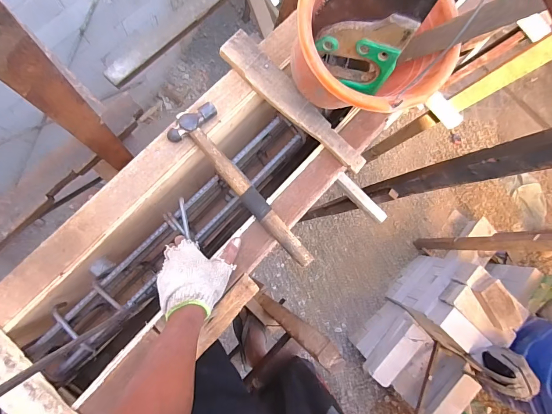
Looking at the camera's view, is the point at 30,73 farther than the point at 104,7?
No

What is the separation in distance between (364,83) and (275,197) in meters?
0.235

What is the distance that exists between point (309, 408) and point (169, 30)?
2.089 metres

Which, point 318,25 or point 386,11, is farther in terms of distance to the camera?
point 318,25

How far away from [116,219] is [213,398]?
360 millimetres

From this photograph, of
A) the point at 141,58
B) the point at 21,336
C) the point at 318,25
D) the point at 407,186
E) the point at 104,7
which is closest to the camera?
the point at 318,25

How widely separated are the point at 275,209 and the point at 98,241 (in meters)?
0.302

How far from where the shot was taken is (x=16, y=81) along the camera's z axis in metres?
0.371

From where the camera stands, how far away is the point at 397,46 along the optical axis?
0.410 m

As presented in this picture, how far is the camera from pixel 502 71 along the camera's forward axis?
1152 mm

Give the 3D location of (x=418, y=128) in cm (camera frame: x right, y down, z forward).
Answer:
(71.9, -39.7, 163.5)

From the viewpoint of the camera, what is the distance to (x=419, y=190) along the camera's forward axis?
1.066 metres

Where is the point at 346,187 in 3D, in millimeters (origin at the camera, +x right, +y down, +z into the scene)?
(278, -77, 1279)

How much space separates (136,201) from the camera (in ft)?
1.832

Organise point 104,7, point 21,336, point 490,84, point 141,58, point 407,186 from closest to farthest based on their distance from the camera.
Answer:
point 21,336, point 407,186, point 490,84, point 141,58, point 104,7

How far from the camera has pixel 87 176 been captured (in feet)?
3.037

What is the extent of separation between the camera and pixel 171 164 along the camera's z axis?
1.865 ft

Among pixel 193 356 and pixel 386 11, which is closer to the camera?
pixel 386 11

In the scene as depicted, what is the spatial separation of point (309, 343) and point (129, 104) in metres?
0.741

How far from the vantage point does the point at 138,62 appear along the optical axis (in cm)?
190.8

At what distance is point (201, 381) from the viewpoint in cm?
61.1

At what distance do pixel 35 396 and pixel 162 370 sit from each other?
267 mm

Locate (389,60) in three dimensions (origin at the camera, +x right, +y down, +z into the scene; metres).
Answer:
(0.151, -0.194, 0.428)
